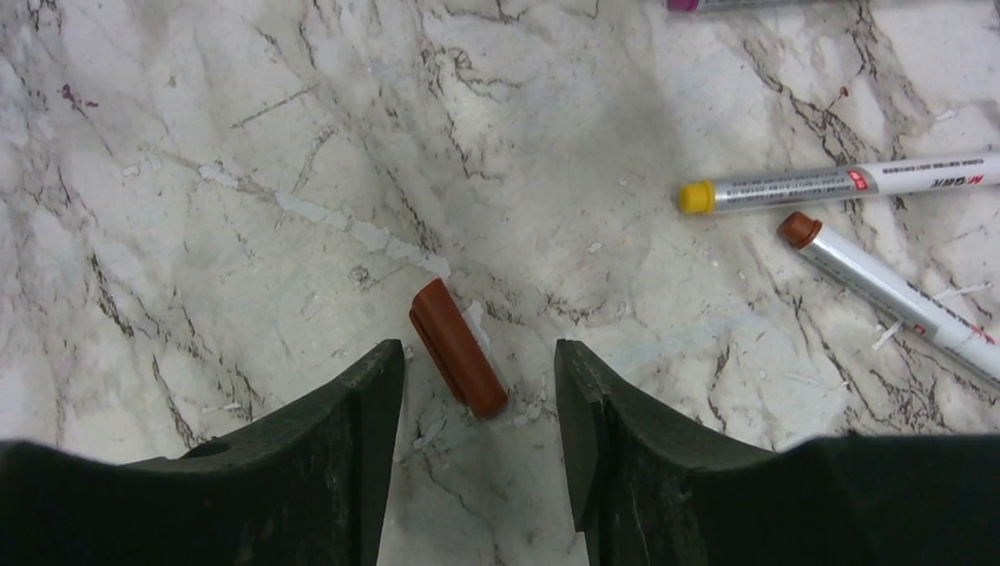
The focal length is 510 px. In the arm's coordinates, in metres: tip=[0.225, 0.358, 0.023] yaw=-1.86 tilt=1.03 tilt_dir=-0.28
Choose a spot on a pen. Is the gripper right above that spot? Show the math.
Pen: pixel (821, 244)
Where the gripper would land: (480, 349)
Gap right in the image ≈ 0.102 m
Gap up in the image ≈ 0.030 m
Image right, in the arm's axes = (cos(yaw), sin(yaw)) = (cos(-1.86), sin(-1.86)) = (-0.285, -0.958)
Image up, in the arm's axes = (-sin(yaw), cos(yaw)) = (0.958, -0.285)
Move = gap right × image right + gap up × image up = 0.102 × (-0.285, -0.958) + 0.030 × (0.958, -0.285) = (0.000, -0.106) m
Target = tip + move = (0.225, 0.358) + (0.000, -0.106) = (0.225, 0.252) m
Length of the move = √(0.000² + (-0.106)²) = 0.106 m
Lined up (within 0.02 m)? 0.106 ≥ 0.02, so no
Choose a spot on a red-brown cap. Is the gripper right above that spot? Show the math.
Red-brown cap: pixel (435, 317)
Where the gripper would land: (480, 349)
Gap right in the image ≈ -0.013 m
Gap up in the image ≈ 0.010 m
Image right, in the arm's axes = (cos(yaw), sin(yaw)) = (cos(-1.86), sin(-1.86)) = (-0.285, -0.958)
Image up, in the arm's axes = (-sin(yaw), cos(yaw)) = (0.958, -0.285)
Move = gap right × image right + gap up × image up = -0.013 × (-0.285, -0.958) + 0.010 × (0.958, -0.285) = (0.013, 0.010) m
Target = tip + move = (0.225, 0.358) + (0.013, 0.010) = (0.238, 0.368) m
Length of the move = √(0.013² + 0.010²) = 0.016 m
Lined up (within 0.02 m)? 0.016 < 0.02, so yes
